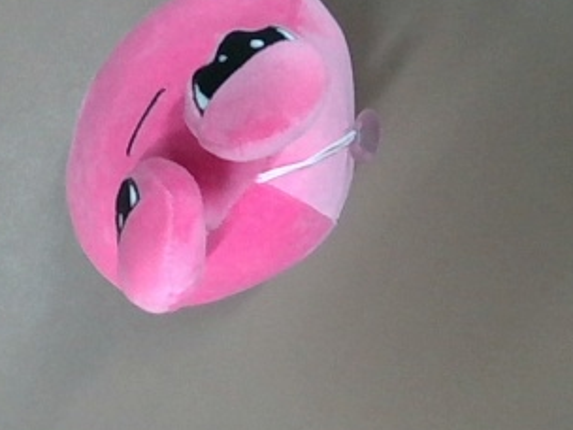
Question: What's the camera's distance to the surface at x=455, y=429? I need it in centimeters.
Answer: The camera is 53.1 cm from the surface at x=455, y=429.

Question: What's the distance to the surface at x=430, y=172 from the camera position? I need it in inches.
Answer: It's about 19.1 in away.

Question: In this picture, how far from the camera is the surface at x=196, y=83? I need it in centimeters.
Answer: Approximately 28.7 cm.

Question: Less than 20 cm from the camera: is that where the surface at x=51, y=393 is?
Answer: No.

